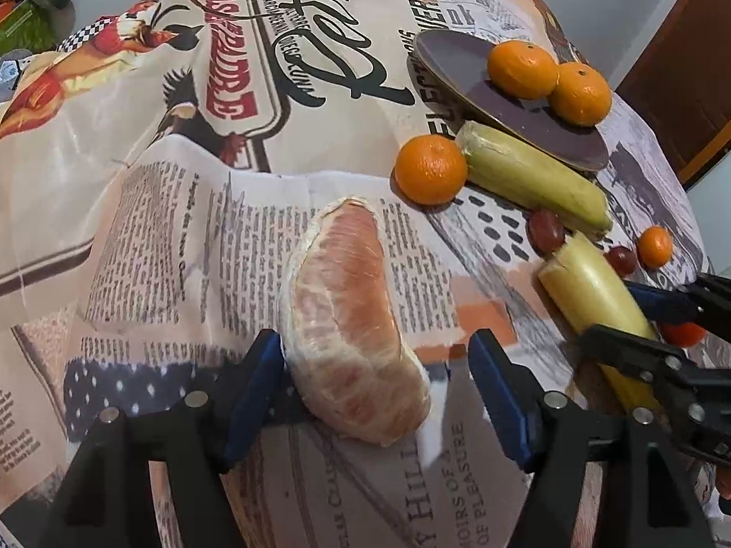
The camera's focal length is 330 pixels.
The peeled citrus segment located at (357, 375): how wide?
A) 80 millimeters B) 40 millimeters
B)

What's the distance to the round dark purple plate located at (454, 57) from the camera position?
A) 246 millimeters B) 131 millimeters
A)

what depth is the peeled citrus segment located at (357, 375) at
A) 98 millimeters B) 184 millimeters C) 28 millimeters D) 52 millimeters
A)

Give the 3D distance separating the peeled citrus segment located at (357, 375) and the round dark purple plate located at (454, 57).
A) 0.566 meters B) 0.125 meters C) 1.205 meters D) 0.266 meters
D)

